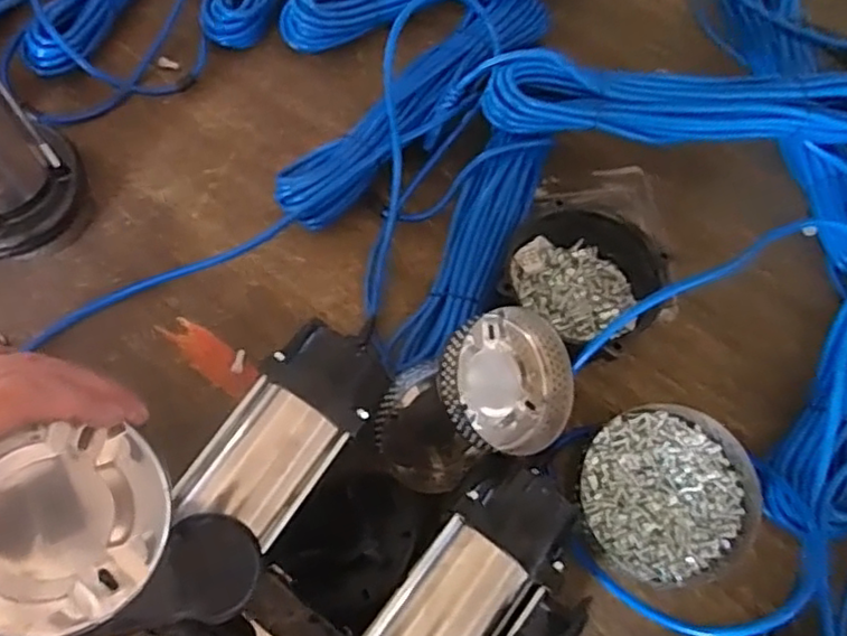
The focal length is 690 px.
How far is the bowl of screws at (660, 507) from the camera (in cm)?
55.0
